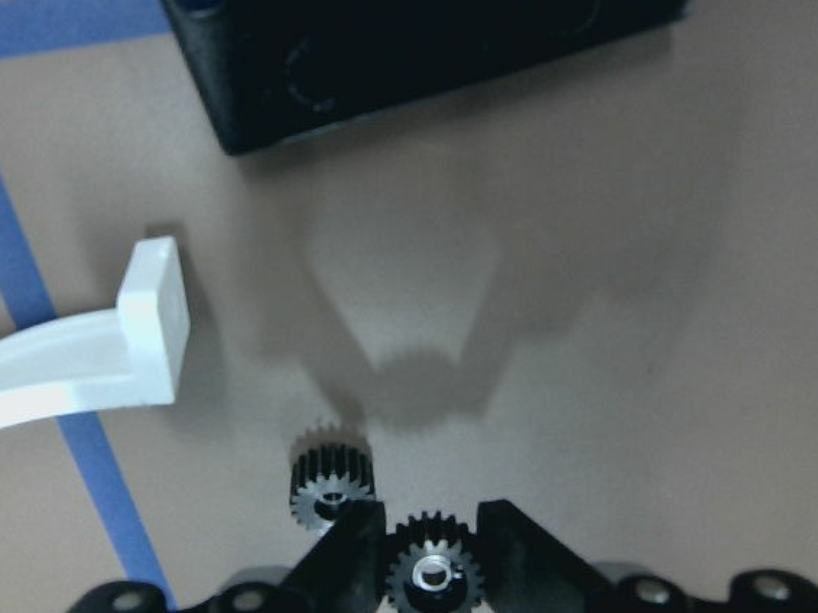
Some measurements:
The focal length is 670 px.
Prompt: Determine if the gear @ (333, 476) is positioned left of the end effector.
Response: yes

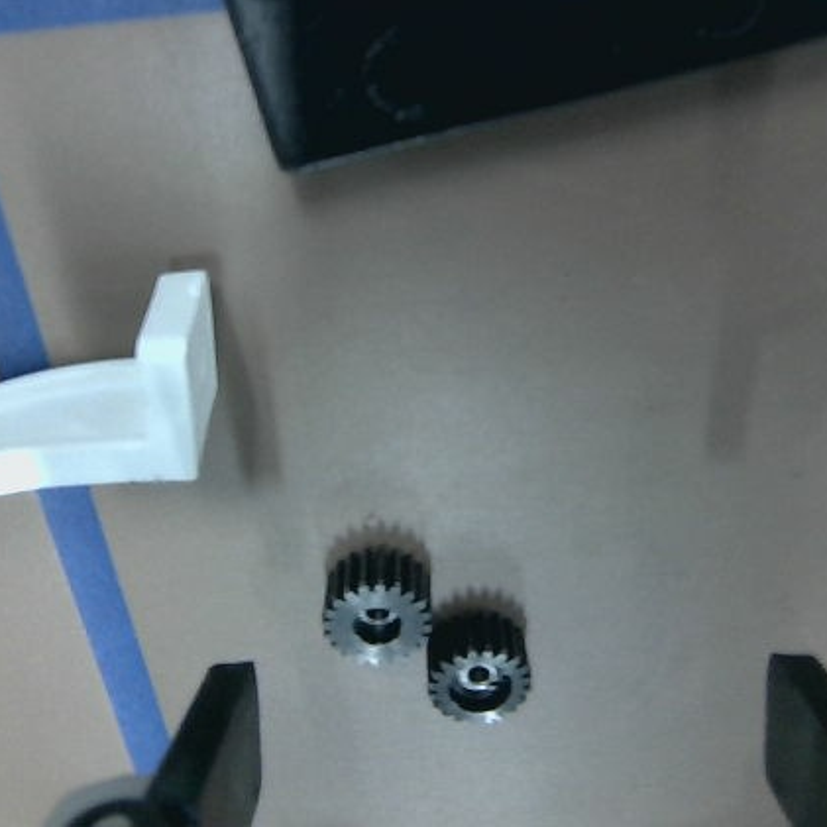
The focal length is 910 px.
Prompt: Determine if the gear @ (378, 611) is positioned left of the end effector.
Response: yes

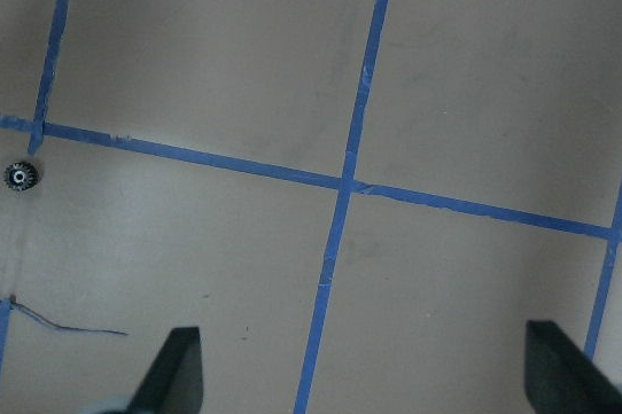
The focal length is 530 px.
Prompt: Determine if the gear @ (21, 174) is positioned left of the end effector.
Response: yes

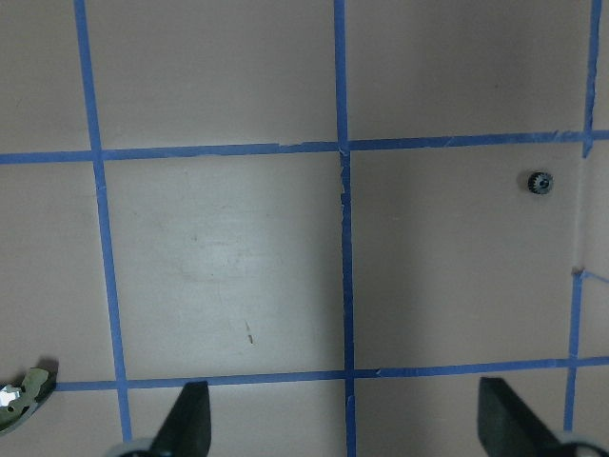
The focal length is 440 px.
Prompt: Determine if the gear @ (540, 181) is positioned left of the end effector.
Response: no

